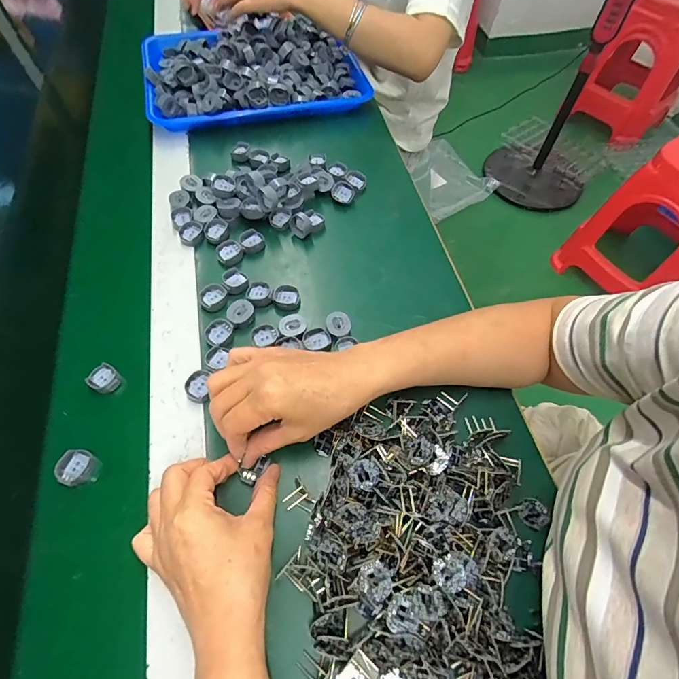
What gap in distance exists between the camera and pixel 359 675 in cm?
29.2

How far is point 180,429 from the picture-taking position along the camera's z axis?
373 millimetres

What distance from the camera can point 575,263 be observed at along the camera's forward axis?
4.394 feet

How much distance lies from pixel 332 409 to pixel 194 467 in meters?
0.124

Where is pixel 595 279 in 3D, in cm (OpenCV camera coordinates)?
(84.6, -20.3, 133.6)

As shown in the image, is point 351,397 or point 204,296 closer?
point 351,397

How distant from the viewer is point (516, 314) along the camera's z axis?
0.382 m

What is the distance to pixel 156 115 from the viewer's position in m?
0.551

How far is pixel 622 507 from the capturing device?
0.280m

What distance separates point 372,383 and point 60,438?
11.64 inches

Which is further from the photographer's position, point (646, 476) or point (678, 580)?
point (646, 476)

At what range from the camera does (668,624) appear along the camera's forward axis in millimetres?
225

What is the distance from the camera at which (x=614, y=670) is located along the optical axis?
8.87 inches

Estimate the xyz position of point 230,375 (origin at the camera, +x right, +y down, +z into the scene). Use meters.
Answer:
(-0.090, 0.029, 0.334)

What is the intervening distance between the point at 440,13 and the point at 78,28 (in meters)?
1.343

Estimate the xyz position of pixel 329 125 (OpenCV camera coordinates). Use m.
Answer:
(-0.015, -0.321, 0.592)

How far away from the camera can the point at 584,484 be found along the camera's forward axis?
0.310 m

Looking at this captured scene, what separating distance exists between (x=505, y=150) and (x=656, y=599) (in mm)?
1748

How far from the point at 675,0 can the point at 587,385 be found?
2.027m

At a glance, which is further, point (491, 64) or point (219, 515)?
point (491, 64)

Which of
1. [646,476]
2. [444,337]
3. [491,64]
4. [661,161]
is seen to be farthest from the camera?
[491,64]

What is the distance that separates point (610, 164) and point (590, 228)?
64.1cm

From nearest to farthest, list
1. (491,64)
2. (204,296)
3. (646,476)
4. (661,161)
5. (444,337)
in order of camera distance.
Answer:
(646,476) < (444,337) < (204,296) < (661,161) < (491,64)
